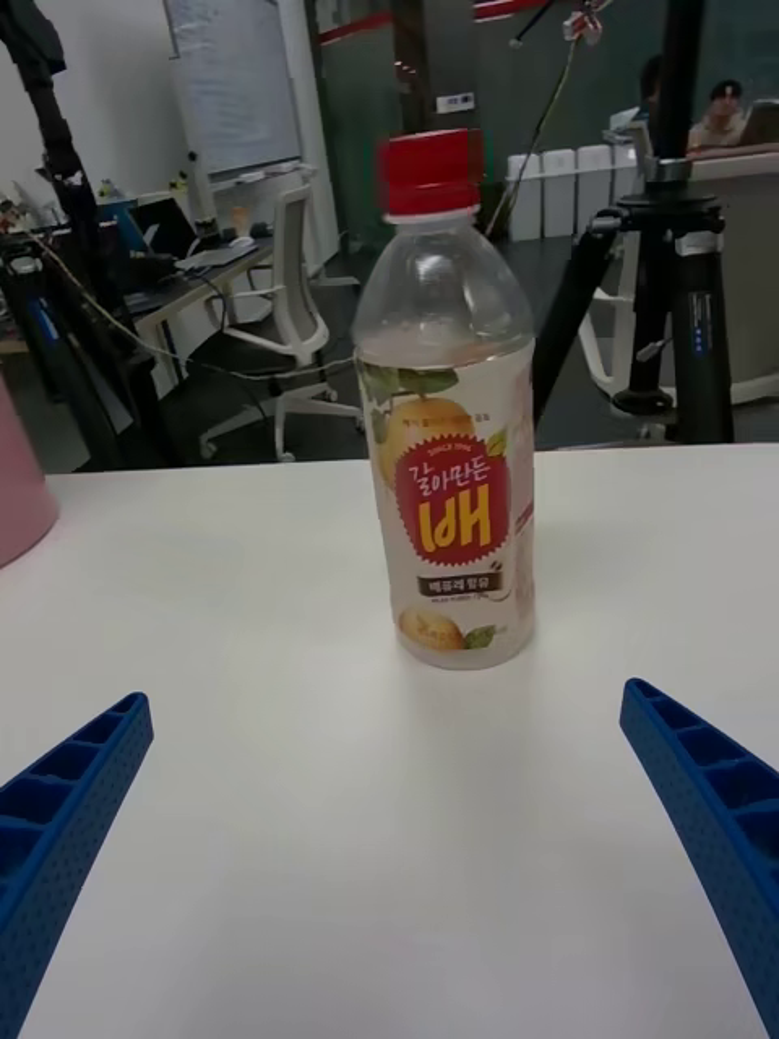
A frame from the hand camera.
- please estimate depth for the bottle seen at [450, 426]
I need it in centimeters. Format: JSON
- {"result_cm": 22.8}
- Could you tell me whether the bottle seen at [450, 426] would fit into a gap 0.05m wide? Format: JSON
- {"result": false}
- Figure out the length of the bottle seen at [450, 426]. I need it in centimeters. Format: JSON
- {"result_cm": 20.6}
